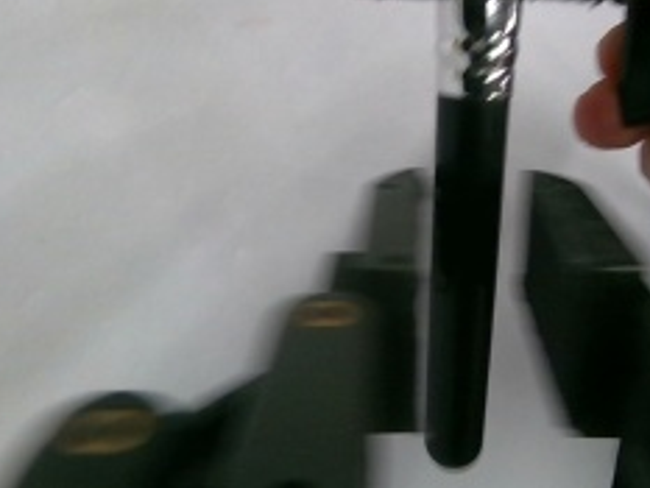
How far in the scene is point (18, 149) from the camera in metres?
0.151

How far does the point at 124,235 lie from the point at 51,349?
3.1 cm

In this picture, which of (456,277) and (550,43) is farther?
(550,43)

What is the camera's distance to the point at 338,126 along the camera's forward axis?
20.6cm

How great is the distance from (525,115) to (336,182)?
0.121m

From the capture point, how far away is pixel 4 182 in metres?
0.147

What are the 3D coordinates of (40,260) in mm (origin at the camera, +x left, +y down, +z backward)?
(62, 3, -144)

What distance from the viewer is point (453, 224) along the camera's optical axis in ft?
0.282

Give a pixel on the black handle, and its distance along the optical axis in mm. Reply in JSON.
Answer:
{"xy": [464, 288], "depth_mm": 88}

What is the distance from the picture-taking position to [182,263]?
16.1 cm

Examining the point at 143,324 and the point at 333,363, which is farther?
the point at 143,324

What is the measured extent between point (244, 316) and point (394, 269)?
0.302ft

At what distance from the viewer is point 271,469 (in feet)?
0.169

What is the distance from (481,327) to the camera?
92 millimetres

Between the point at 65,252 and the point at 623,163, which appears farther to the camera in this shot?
the point at 623,163

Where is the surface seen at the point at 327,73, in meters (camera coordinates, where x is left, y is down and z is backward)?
(-0.001, -0.060, -0.213)

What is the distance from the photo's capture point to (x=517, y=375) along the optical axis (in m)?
0.204

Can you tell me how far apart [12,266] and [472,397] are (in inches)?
4.08
